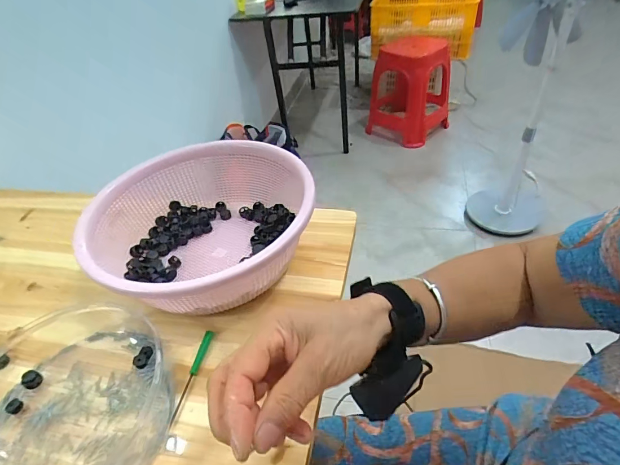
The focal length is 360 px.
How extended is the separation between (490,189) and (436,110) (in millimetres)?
1065

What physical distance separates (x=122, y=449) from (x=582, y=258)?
0.426 meters

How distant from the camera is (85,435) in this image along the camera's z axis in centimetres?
34.4

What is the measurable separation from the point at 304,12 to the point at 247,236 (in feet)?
4.156

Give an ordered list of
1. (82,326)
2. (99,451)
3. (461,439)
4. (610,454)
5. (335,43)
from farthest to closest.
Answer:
(335,43), (461,439), (82,326), (99,451), (610,454)

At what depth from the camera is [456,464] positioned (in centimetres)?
48.2

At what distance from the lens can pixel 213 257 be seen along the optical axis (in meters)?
0.499

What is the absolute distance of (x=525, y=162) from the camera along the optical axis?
1708 mm

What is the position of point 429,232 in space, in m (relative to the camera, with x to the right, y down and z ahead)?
(0.514, 0.001, 1.550)

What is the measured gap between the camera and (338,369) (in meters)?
0.226

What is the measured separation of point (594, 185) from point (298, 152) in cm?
165.3

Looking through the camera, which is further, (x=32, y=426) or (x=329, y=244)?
(x=329, y=244)

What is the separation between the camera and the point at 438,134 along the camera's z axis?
2.298 m

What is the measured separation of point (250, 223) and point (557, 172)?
191.4cm

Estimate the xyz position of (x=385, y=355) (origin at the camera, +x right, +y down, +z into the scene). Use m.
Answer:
(0.059, 0.095, 0.281)

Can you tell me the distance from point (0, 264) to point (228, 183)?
359 mm

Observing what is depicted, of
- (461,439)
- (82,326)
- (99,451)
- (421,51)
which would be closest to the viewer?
(99,451)

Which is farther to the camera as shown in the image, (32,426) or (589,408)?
(32,426)

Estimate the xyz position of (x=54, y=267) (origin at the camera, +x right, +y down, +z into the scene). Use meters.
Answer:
(-0.370, 0.051, 0.523)

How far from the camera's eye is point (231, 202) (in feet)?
1.898

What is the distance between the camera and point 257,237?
51.2 centimetres

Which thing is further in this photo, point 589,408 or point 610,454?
point 589,408

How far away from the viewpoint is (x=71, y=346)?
41.9 centimetres
